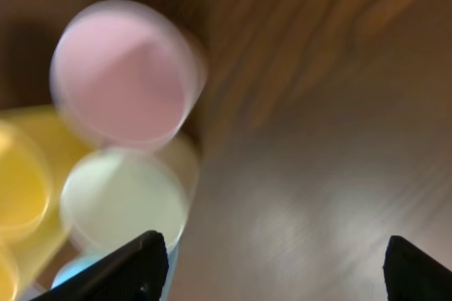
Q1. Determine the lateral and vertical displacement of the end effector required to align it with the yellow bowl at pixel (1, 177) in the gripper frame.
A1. Left by 17.3cm and down by 3.5cm.

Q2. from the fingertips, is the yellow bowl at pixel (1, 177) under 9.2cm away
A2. No.

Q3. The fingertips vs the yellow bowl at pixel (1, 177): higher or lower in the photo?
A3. Lower.

